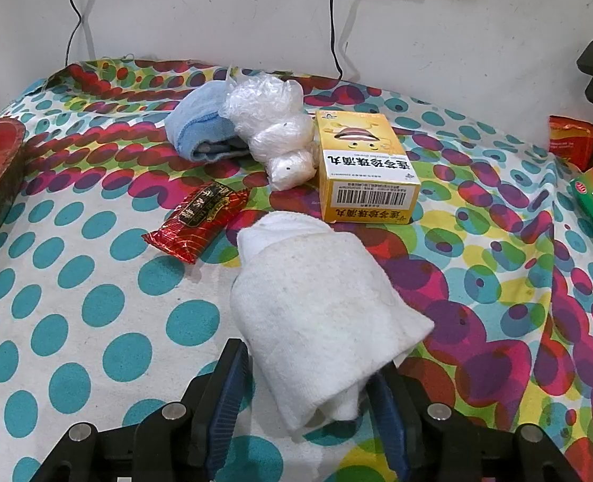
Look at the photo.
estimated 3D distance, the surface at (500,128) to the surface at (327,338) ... 0.339 m
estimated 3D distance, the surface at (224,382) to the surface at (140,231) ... 0.122 m
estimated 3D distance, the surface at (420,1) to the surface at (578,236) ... 0.255 m
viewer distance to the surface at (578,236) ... 0.187 m
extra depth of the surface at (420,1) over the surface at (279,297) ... 0.144 m
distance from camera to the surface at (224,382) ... 0.086 m
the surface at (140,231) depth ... 0.174 m
